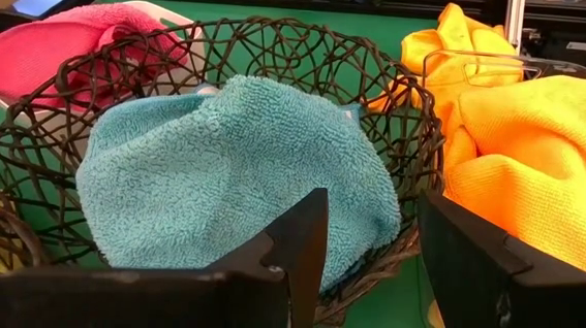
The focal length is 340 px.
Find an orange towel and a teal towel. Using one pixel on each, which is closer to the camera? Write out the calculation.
Orange towel: pixel (553, 143), depth ≈ 20.6 cm
Teal towel: pixel (202, 163), depth ≈ 17.7 cm
Depths: 17.7 < 20.6
Answer: teal towel
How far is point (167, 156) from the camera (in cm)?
17.2
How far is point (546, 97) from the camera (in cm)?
22.4
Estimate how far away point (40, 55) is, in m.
0.287
